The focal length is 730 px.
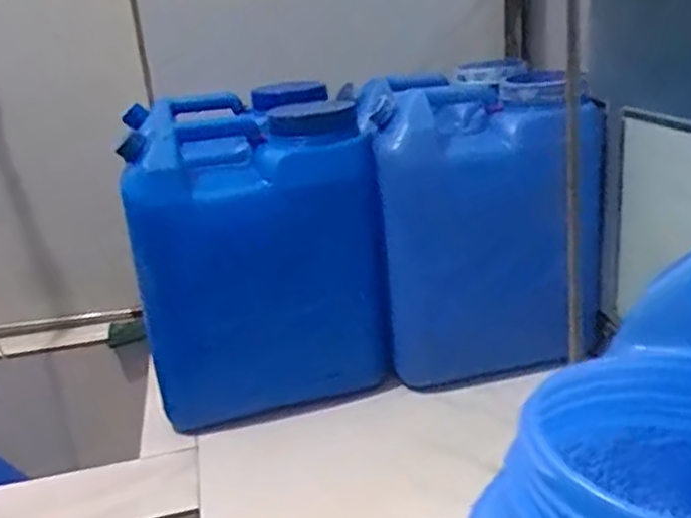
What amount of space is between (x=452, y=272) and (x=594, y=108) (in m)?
0.307

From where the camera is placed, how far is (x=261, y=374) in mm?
1212

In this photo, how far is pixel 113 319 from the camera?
140.8 centimetres

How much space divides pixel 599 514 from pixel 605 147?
88.0cm

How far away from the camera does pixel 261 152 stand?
94.8 cm

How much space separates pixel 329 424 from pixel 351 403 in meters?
0.061

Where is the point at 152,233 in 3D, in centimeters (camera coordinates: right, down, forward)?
(-26.6, -3.5, 102.0)

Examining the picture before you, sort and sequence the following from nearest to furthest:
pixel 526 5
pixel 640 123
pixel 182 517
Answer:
1. pixel 182 517
2. pixel 640 123
3. pixel 526 5

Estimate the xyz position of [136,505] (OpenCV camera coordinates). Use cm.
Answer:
(-24.4, 28.8, 86.6)

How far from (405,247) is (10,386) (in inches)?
30.99

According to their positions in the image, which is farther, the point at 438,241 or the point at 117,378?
the point at 117,378

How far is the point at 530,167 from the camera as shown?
1005 millimetres

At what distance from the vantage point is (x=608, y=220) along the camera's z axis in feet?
3.419

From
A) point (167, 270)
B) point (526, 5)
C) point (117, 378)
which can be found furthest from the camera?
point (117, 378)

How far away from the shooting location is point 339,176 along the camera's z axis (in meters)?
1.009

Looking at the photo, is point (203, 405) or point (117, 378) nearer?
point (203, 405)

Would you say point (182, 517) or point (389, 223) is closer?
point (182, 517)

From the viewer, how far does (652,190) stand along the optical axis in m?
1.024

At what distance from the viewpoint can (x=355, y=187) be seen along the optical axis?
1.024 metres

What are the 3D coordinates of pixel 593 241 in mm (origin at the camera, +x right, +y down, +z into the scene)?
(363, -26, 1051)

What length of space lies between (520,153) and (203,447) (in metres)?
0.586

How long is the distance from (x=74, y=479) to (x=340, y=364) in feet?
1.440

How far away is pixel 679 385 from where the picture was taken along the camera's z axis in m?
0.273
